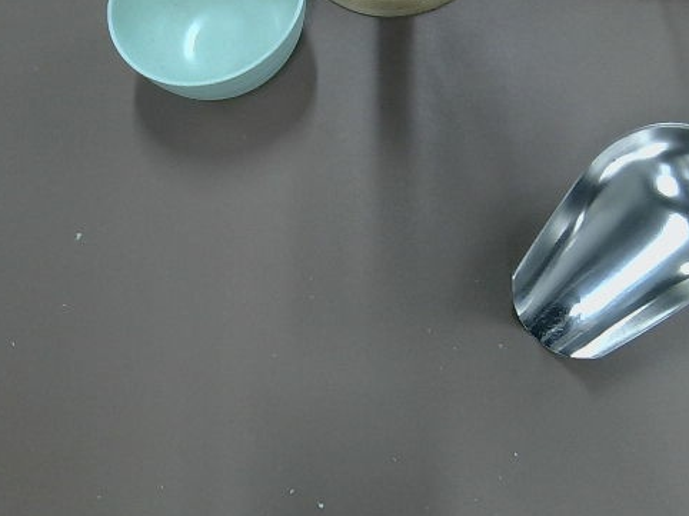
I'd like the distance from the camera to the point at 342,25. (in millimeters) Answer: 478 millimeters
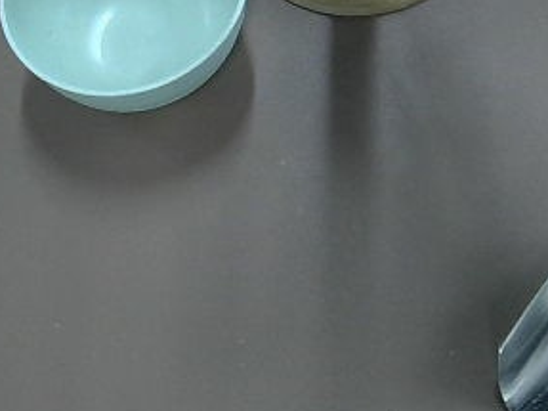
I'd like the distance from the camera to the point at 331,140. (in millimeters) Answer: 487 millimeters
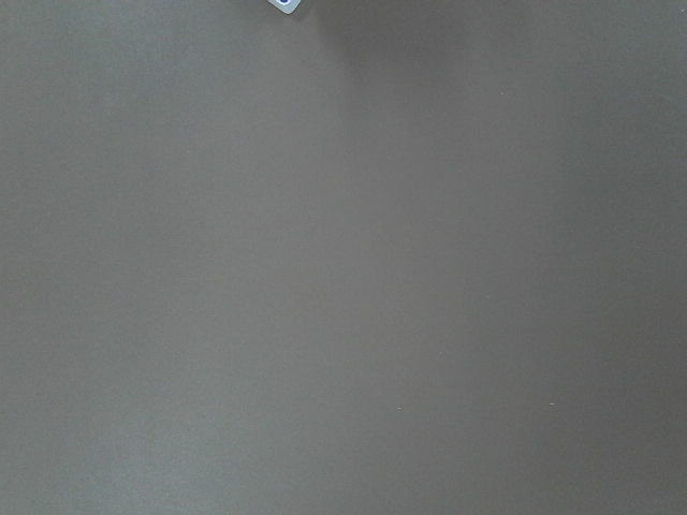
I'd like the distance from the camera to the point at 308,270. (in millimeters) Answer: 389 millimeters
